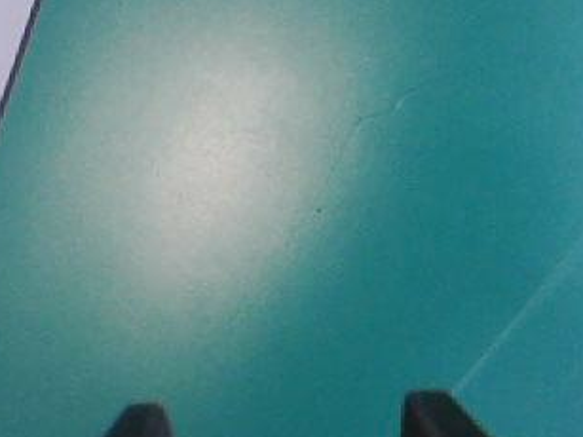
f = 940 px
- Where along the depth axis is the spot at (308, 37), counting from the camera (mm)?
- 276 millimetres
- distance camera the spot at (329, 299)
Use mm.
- 278 millimetres
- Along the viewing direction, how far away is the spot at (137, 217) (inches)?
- 11.6 inches
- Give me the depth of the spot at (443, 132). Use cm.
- 26.6 centimetres
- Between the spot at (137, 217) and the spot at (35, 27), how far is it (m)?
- 0.069 metres
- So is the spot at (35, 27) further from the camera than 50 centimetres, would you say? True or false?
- False
